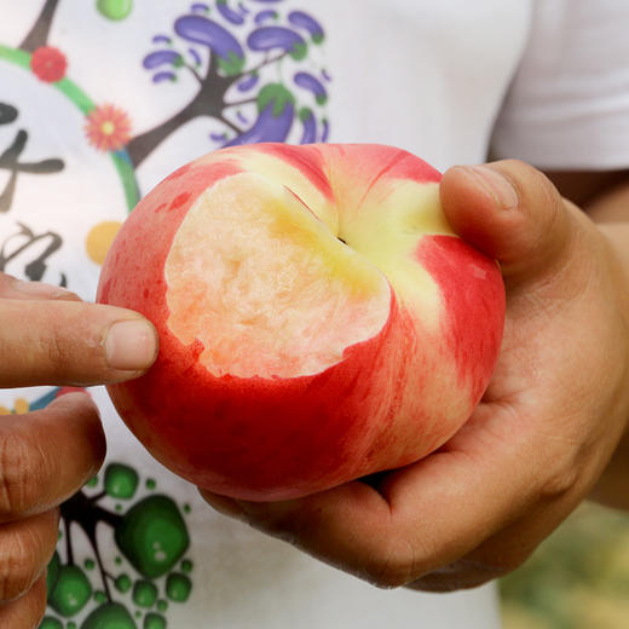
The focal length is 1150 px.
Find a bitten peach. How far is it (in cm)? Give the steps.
Location: (301, 318)
Edges: (98, 300), (501, 304)
Size in the image = sqrt((501 - 98)^2 + (304 - 300)^2) = 403 px
Real size: about 8.2 cm
Depth = focal length * real size / size in the image = 1150 * 8.2 / 403 = 23.4 cm
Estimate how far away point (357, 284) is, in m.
0.233
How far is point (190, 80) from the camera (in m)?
0.320
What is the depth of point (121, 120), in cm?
30.7
